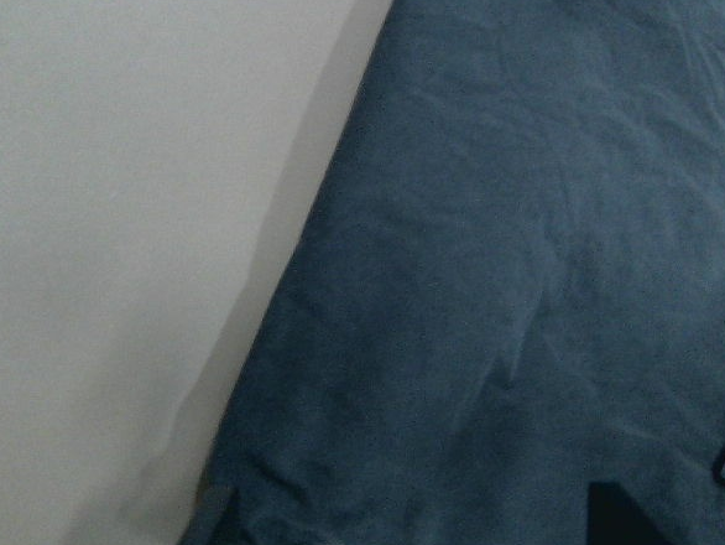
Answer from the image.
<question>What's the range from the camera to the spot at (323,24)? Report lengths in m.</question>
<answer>roughly 0.253 meters</answer>
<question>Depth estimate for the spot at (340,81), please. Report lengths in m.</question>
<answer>roughly 0.253 meters</answer>
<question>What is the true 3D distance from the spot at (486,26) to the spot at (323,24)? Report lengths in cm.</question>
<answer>roughly 8.3 centimeters</answer>
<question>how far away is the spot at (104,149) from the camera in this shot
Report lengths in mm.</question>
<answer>roughly 197 millimeters</answer>
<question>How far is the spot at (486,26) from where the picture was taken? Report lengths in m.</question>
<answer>roughly 0.282 meters</answer>
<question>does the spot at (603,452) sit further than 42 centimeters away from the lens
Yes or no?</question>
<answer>no</answer>
